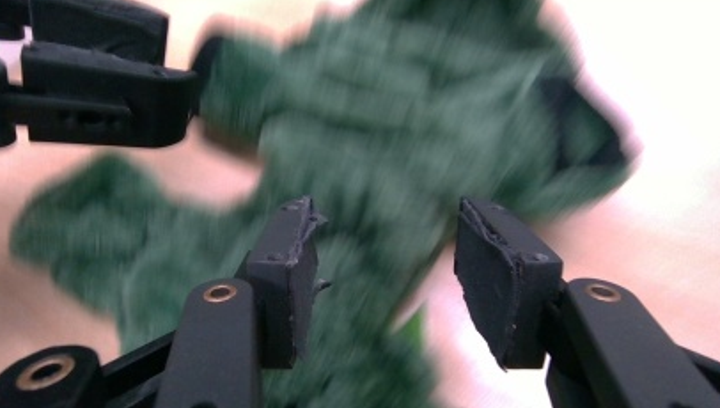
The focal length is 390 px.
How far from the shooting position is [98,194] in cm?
17.0

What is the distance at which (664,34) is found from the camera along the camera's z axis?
0.202 m

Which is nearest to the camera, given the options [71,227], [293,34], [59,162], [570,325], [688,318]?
[570,325]

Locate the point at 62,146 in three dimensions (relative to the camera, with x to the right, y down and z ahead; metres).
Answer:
(-0.157, -0.031, 0.201)

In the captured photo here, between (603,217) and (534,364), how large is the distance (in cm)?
10.5

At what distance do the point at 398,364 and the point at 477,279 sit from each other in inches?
2.17

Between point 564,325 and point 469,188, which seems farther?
point 469,188

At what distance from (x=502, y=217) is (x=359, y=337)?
6.4 cm

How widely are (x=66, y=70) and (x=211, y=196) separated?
3.58 inches

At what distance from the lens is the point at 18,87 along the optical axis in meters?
0.087

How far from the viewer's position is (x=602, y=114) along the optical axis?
0.136 m

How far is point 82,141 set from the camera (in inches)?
3.81

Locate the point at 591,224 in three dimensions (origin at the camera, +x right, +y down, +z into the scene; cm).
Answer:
(9.0, 0.8, 15.0)

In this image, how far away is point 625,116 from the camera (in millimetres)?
176

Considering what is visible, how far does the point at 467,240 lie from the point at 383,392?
0.190 feet

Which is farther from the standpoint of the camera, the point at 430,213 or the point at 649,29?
the point at 649,29

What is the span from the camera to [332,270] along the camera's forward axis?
0.124 m

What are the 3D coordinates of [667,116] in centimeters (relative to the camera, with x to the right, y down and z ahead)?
(13.8, -4.0, 17.4)

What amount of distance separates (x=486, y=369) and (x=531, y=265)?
0.078m

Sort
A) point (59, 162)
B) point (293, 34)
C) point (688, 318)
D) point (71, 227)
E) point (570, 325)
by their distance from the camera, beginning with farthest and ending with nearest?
point (293, 34), point (59, 162), point (71, 227), point (688, 318), point (570, 325)

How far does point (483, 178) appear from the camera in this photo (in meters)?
0.141

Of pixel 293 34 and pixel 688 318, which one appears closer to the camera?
pixel 688 318

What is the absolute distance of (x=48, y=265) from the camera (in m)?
0.161
